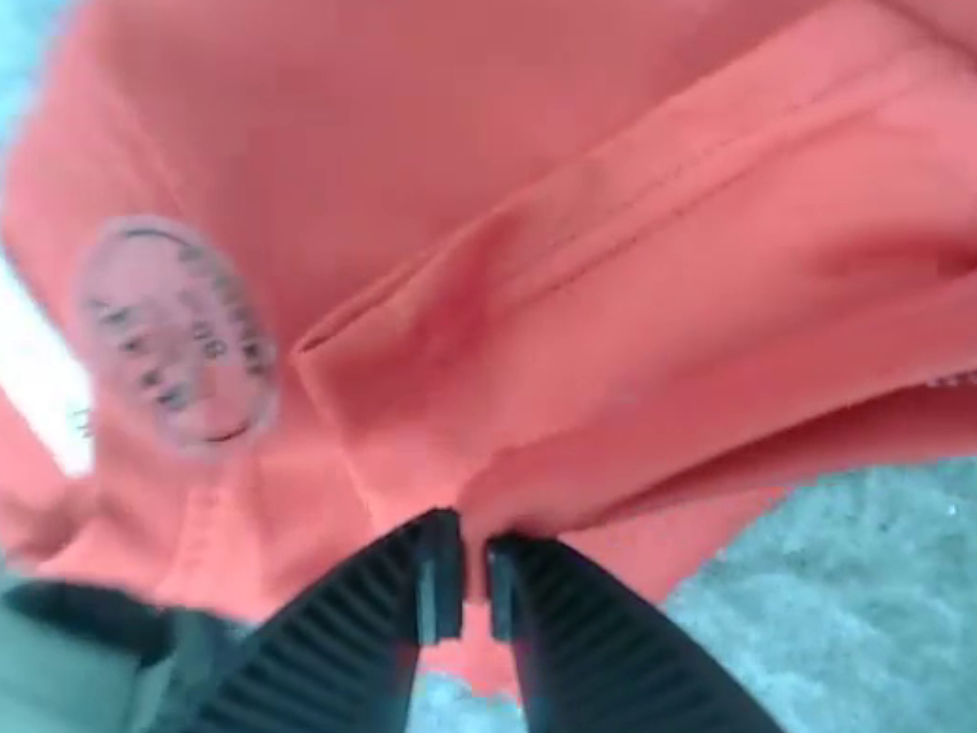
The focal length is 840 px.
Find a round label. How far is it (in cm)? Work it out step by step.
Position in the image: (170, 331)
Endpoints: (88, 254), (263, 430)
Size in pixels = sqrt((263 - 88)^2 + (430 - 254)^2) = 248 px
Actual size ≈ 3.6 cm
Distance = focal length * actual size / size in pixels = 840 * 3.6 / 248 = 12.2 cm
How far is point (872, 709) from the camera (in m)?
0.172
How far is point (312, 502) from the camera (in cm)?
14.3
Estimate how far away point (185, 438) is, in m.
0.130
